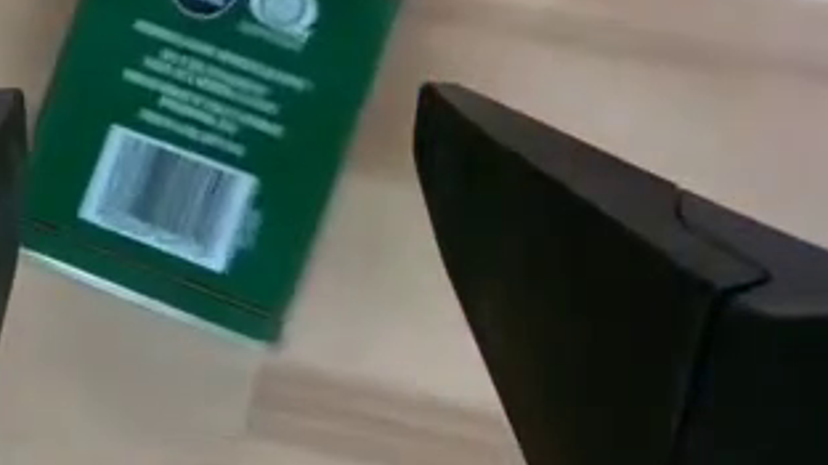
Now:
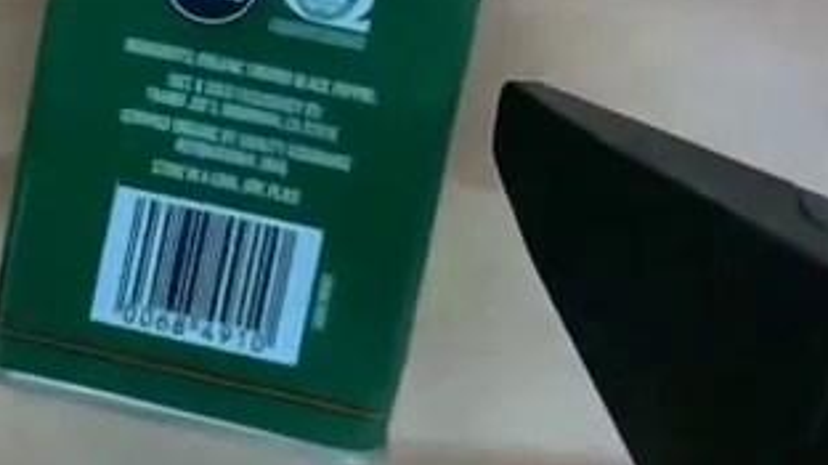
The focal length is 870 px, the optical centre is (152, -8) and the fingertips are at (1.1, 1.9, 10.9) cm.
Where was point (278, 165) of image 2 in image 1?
[230, 126]
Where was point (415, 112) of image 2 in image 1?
[334, 102]
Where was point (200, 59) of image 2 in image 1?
[185, 42]
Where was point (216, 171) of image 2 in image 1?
[185, 124]
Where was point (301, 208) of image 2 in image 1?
[243, 159]
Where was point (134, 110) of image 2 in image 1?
[132, 71]
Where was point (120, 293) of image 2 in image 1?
[103, 201]
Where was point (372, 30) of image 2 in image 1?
[311, 38]
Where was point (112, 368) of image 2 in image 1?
[90, 254]
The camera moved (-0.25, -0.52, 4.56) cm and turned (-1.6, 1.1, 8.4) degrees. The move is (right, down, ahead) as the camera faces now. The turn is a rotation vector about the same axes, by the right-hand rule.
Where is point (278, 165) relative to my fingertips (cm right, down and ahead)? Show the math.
In image 1: (230, 126)
Lens distortion: small
Corrected for the turn = (230, 126) rotated by (1.6, -1.1, -8.4) degrees = (230, 90)
Parallax in y = 90 - 165 = -75 px
Pixels from centre = 90 - (-8) = 98 px
Depth = (focal length * move down - pixels from centre * move ahead) / parallax = (870 * (-0.52) - 98 * 4.56) / (-75) = (-452.4 - 446.88) / (-75) = -899.28 / (-75) = 12.0 cm
Right of the camera = (x - centre x) * depth / focal length = (278 - 152) * 12.0 / 870 = 1.7 cm
Down from the camera = (y - centre y) * depth / focal length = (165 - (-8)) * 12.0 / 870 = 2.4 cm
From the fingertips = (right, down, depth) - fingertips = (1.7, 2.4, 12.0) - (1.1, 1.9, 10.9) = (0.6, 0.5, 1.1) cm
Is that point where the fingertips would close? maybe
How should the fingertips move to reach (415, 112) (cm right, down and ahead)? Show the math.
In image 1: (334, 102)
Lens distortion: small
Corrected for the turn = (334, 102) rotated by (1.6, -1.1, -8.4) degrees = (328, 51)
Parallax in x = 328 - 415 = -87 px
Pixels from centre = 328 - 152 = 176 px
Depth = (focal length * move right - pixels from centre * move ahead) / parallax = (870 * (-0.25) - 176 * 4.56) / (-87) = (-217.5 - 802.56) / (-87) = -1020.06 / (-87) = 11.7 cm
Right of the camera = (x - centre x) * depth / focal length = (415 - 152) * 11.7 / 870 = 3.5 cm
Down from the camera = (y - centre y) * depth / focal length = (112 - (-8)) * 11.7 / 870 = 1.6 cm
From the fingertips = (right, down, depth) - fingertips = (3.5, 1.6, 11.7) - (1.1, 1.9, 10.9) = (2.4, -0.3, 0.8) cm
Is that point where the fingertips would close? maybe
